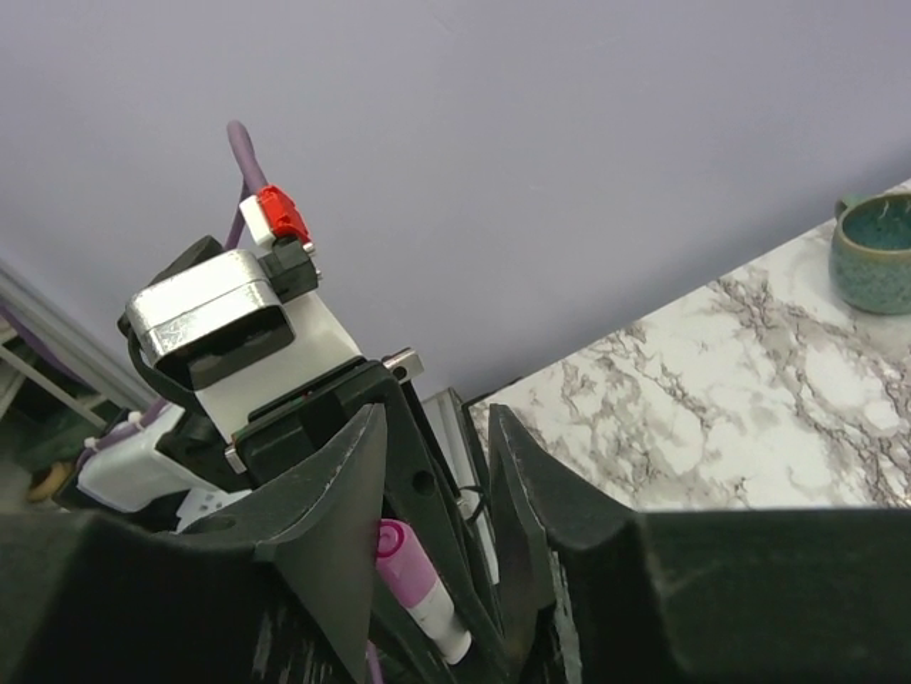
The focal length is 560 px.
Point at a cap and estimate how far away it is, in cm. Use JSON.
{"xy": [402, 563], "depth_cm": 14.1}
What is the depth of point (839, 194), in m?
0.688
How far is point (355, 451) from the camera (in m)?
0.108
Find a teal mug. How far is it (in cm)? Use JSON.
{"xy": [874, 254], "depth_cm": 50.3}
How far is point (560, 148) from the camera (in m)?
0.579
